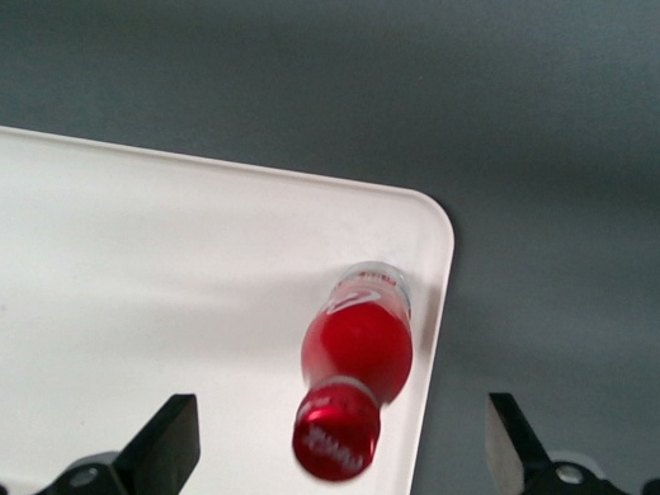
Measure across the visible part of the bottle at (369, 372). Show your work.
True size ≈ 4.7 cm
Edge pixels: (302, 366), (408, 376)
Apparent size = √((408 - 302)² + (376 - 366)²) = 106 px
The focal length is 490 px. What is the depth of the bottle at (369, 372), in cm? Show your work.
Distance from the camera = focal length · true size / apparent size = 490 · 4.7 / 106 = 21.7 cm
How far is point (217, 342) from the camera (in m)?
0.345
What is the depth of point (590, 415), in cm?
33.7
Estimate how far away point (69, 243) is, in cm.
34.2
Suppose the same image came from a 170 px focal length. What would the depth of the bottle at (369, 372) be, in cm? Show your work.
Distance from the camera = focal length · true size / apparent size = 170 · 4.7 / 106 = 7.5 cm
